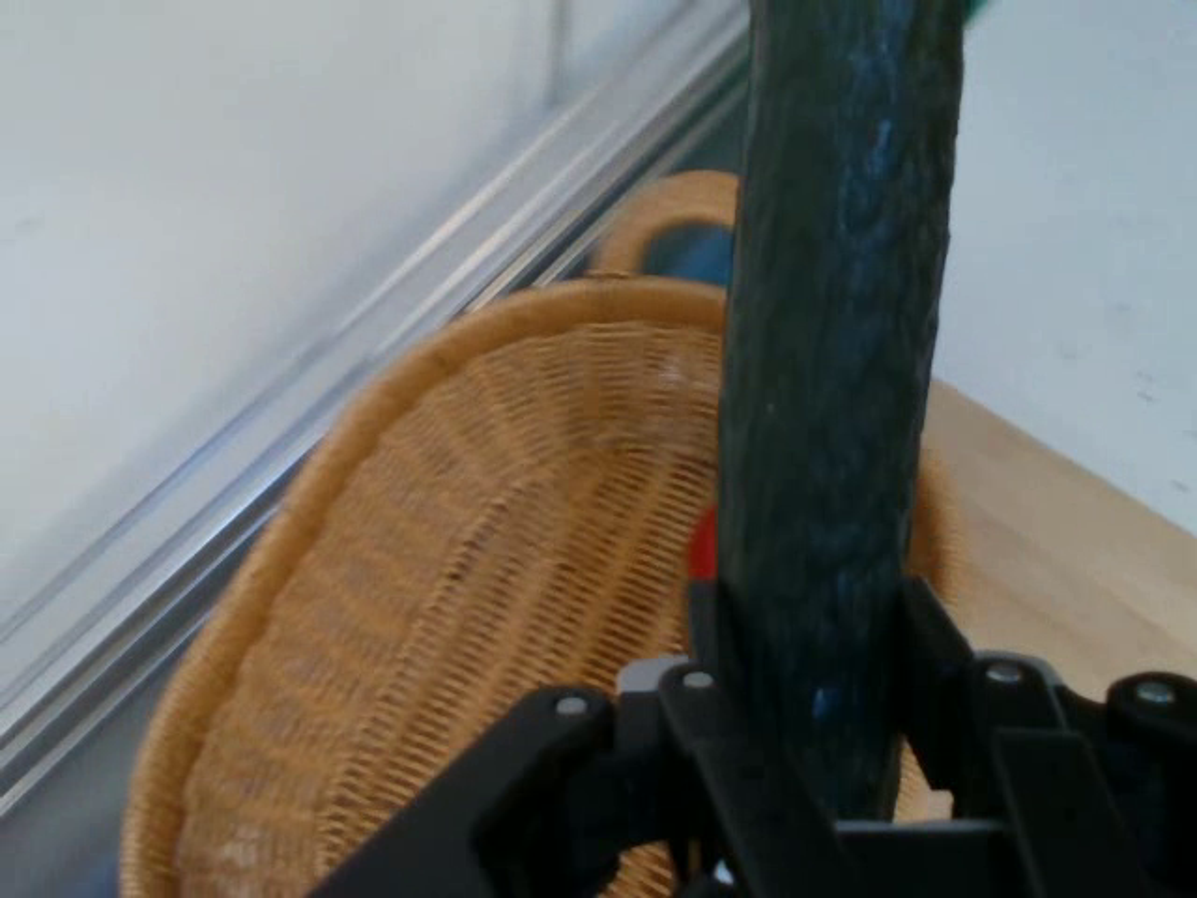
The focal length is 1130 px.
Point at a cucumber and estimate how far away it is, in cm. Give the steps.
Location: (853, 107)
Edge pixels: (722, 393), (923, 410)
Size in pixels = √((923 - 722)² + (410 - 393)²) = 202 px
Real size ≈ 2.8 cm
Depth = focal length · real size / size in pixels = 1130 · 2.8 / 202 = 15.7 cm
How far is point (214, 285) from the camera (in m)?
0.615
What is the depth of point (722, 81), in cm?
71.6
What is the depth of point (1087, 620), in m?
0.461
